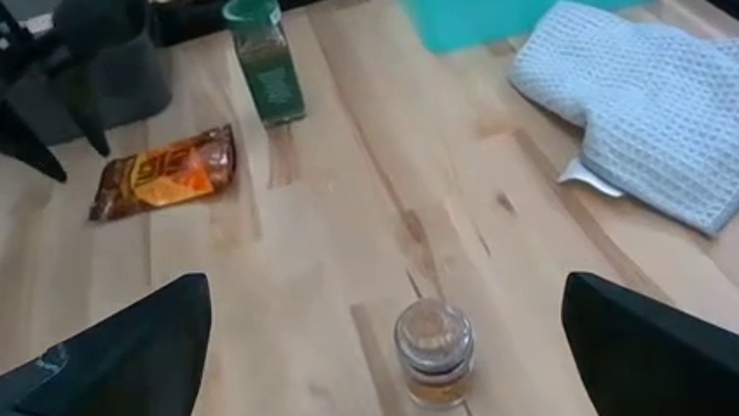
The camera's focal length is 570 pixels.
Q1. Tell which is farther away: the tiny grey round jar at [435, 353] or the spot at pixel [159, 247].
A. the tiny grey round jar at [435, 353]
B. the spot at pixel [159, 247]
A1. B. the spot at pixel [159, 247]

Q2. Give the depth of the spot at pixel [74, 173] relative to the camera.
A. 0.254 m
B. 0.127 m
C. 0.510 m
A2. C. 0.510 m

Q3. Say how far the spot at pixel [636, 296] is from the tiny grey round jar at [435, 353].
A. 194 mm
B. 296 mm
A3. A. 194 mm

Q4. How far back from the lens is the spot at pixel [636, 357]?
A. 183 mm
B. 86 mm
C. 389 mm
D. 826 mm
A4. B. 86 mm

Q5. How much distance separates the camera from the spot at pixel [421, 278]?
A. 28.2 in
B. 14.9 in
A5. B. 14.9 in

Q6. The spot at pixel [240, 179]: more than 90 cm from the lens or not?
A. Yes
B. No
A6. B. No

